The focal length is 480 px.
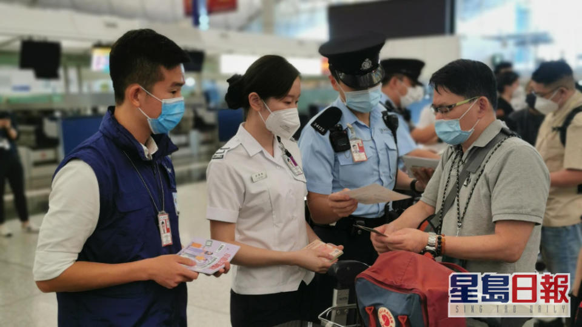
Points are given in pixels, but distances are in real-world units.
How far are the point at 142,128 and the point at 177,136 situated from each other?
10509mm

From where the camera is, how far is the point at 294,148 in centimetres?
195

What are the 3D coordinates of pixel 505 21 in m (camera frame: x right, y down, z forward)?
(5.83, -3.87, 12.95)

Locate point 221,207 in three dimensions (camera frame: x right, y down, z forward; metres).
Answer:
(-0.24, 0.15, 1.64)

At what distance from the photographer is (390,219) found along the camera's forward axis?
2.27m

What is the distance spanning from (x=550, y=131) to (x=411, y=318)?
219cm

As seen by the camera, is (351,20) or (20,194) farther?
(351,20)

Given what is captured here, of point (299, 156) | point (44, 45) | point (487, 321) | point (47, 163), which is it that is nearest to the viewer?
point (487, 321)

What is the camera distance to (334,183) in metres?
2.20

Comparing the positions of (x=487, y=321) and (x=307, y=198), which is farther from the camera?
(x=307, y=198)

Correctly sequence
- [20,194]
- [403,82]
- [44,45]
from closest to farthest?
[403,82]
[20,194]
[44,45]

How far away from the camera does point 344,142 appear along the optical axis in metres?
2.11

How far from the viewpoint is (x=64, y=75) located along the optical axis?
42.4 ft

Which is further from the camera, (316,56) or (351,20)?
(316,56)

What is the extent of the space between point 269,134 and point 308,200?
1.28 feet

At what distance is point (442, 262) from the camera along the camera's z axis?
154 centimetres

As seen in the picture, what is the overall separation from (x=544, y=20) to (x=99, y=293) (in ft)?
44.5

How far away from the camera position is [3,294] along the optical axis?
3.82 m

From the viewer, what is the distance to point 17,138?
564cm

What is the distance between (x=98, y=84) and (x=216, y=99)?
13.2ft

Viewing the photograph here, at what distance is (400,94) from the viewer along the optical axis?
148 inches

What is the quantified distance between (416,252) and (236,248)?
1.85ft

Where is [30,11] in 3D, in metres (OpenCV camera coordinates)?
(-4.13, -2.40, 7.52)
